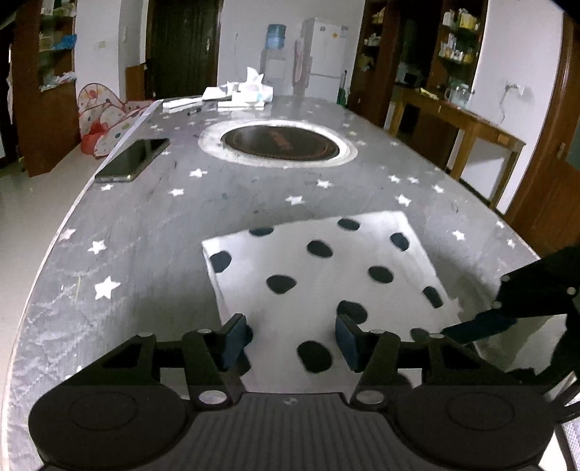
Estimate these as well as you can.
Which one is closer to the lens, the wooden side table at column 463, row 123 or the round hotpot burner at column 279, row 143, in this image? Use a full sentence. Depth-wise, of the wooden side table at column 463, row 123 and the round hotpot burner at column 279, row 143, the nearer is the round hotpot burner.
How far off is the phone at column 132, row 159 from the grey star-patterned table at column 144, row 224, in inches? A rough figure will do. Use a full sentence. A straight line from the grey star-patterned table at column 144, row 224 to the phone at column 132, row 159 would be 8in long.
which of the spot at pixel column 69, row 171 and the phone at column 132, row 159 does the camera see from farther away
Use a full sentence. Between the spot at pixel column 69, row 171 and the phone at column 132, row 159, the object deeper in the scene is the spot at pixel column 69, row 171.
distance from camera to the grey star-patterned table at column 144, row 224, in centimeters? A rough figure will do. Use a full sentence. The camera sees the grey star-patterned table at column 144, row 224 at a depth of 26cm.
